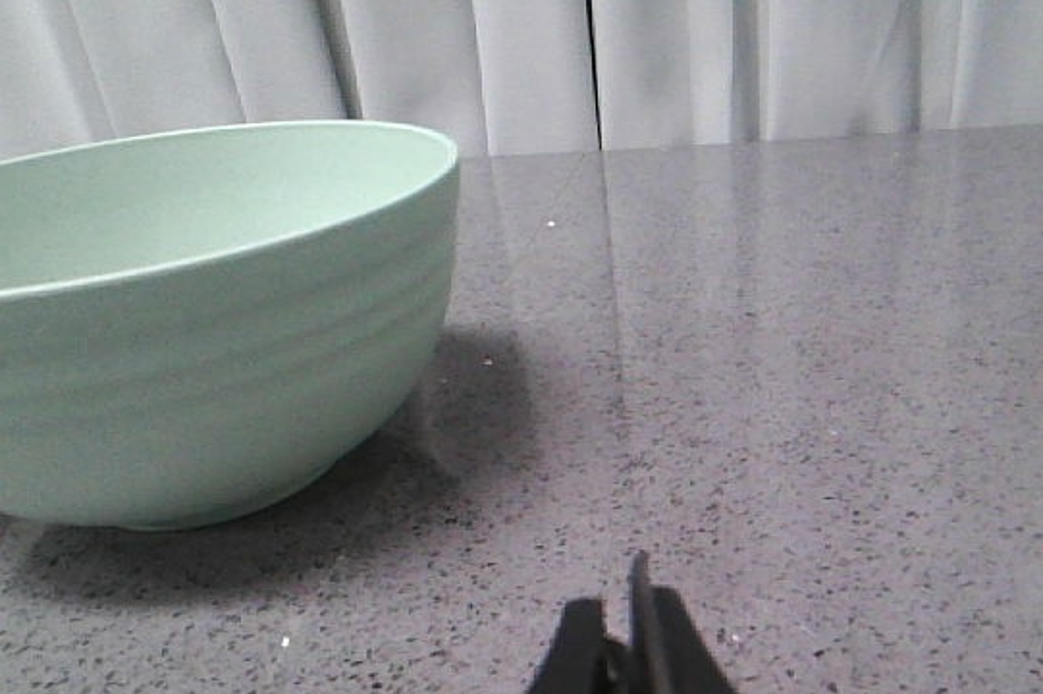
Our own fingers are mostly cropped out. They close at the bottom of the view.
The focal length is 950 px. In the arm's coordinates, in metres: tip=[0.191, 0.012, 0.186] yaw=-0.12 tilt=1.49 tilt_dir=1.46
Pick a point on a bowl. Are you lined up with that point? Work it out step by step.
Bowl: pixel (220, 295)
Going straight down, the gripper lands: below the picture
Offset right in the picture ≈ -0.093 m
Offset up in the picture ≈ 0.122 m
Picture right, in the arm's axes = (cos(yaw), sin(yaw)) = (cos(-0.12), sin(-0.12)) = (0.993, -0.120)
Picture up, in the arm's axes = (-sin(yaw), cos(yaw)) = (0.120, 0.993)
Move = offset right × picture right + offset up × picture up = -0.093 × (0.993, -0.120) + 0.122 × (0.120, 0.993) = (-0.078, 0.132) m
Goal = tip + move = (0.191, 0.012) + (-0.078, 0.132) = (0.113, 0.144) m
Length of the move = √((-0.078)² + 0.132²) = 0.153 m
Lined up (within 0.02 m)? 0.153 ≥ 0.02, so no
